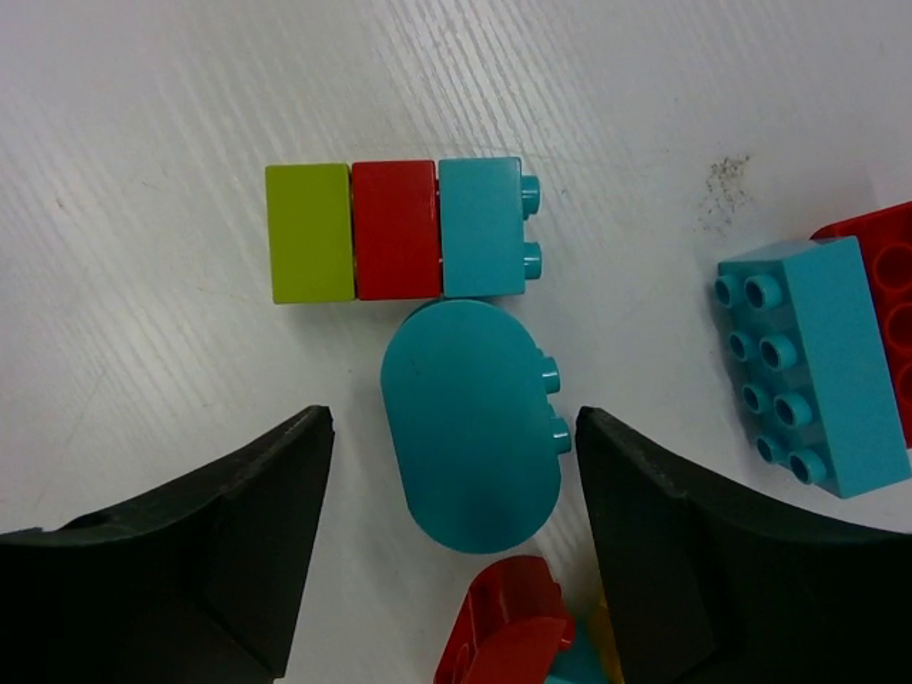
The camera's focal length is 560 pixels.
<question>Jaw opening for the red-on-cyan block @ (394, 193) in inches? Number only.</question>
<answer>0.8</answer>
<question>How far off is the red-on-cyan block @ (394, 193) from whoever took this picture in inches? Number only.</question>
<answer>5.0</answer>
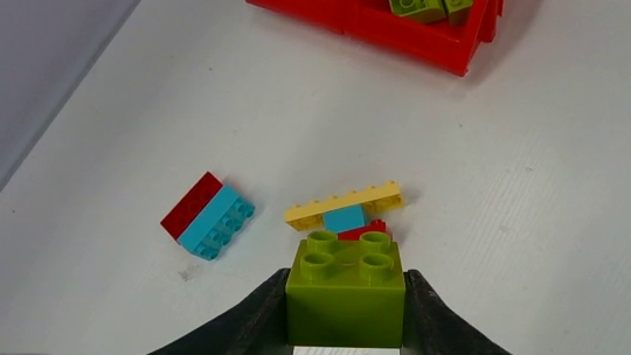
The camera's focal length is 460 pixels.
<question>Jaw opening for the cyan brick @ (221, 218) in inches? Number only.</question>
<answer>1.4</answer>
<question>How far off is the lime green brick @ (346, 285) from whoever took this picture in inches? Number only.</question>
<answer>4.7</answer>
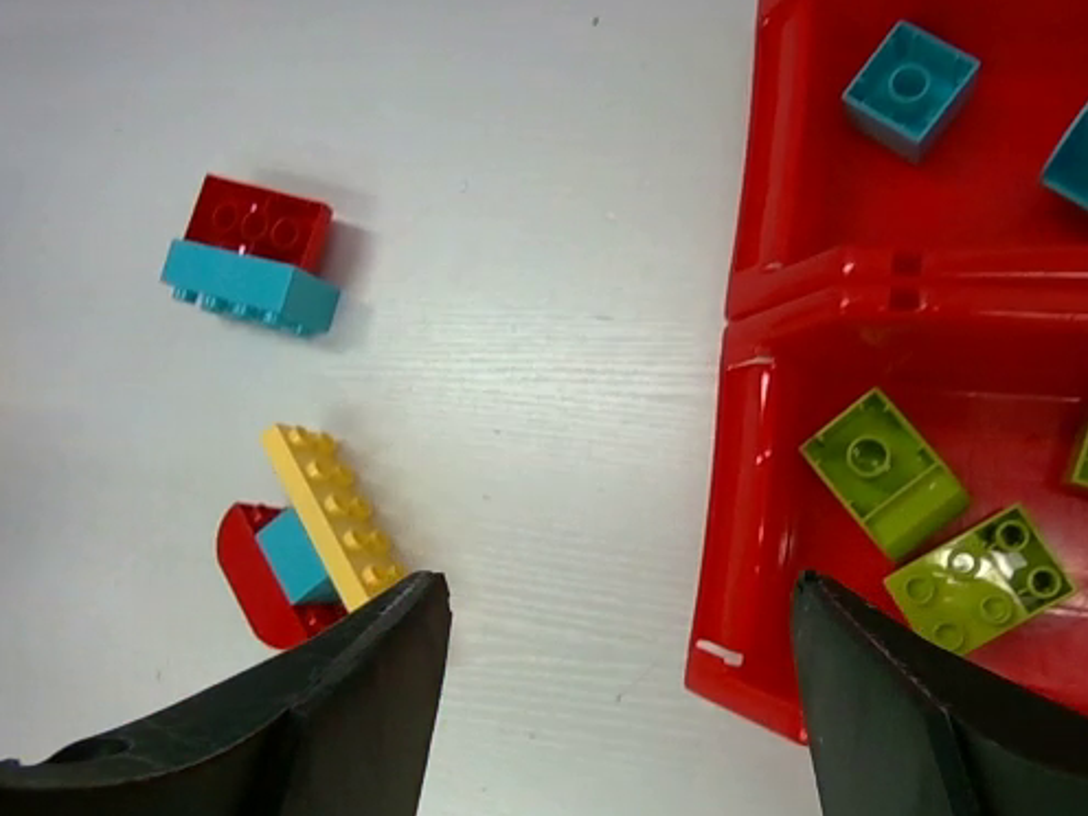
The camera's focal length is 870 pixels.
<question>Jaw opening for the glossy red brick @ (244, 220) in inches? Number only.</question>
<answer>1.1</answer>
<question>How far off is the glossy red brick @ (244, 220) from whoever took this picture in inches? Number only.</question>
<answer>14.0</answer>
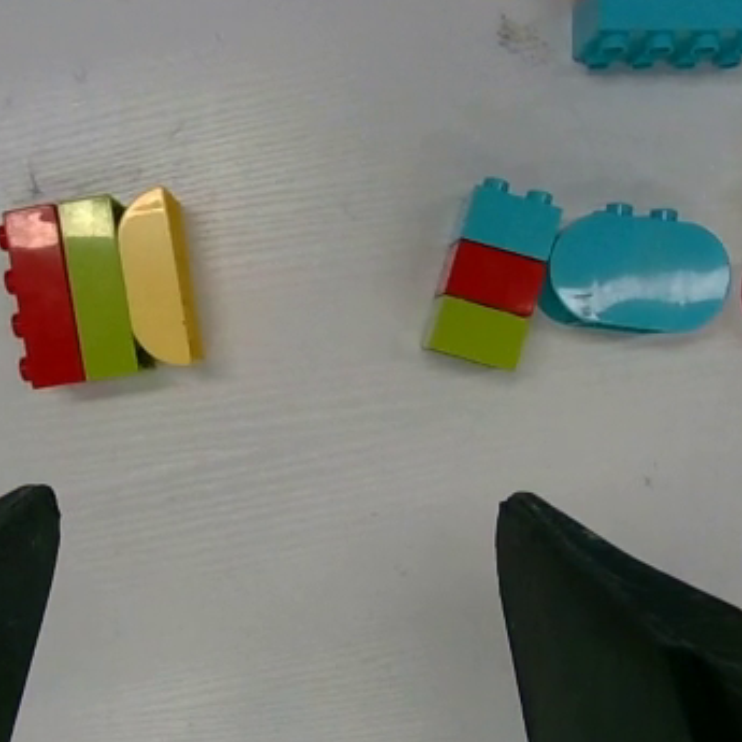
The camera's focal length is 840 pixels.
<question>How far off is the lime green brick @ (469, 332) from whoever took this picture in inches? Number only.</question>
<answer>11.5</answer>
